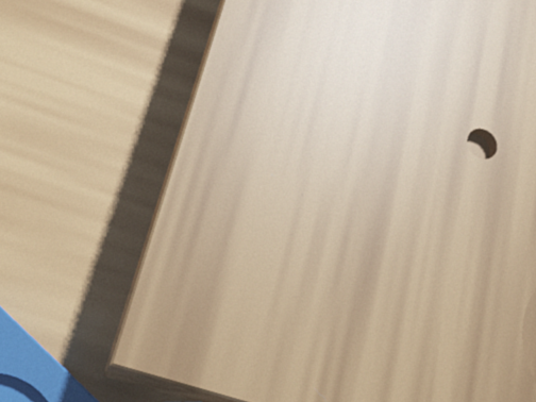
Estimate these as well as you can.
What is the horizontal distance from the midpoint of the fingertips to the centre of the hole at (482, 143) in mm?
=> 90 mm
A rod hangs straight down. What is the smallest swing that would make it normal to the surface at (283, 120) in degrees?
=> 0 deg
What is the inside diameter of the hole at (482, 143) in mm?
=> 8 mm
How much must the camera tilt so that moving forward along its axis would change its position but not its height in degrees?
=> 68 deg
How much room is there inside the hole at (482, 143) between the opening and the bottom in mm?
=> 3 mm
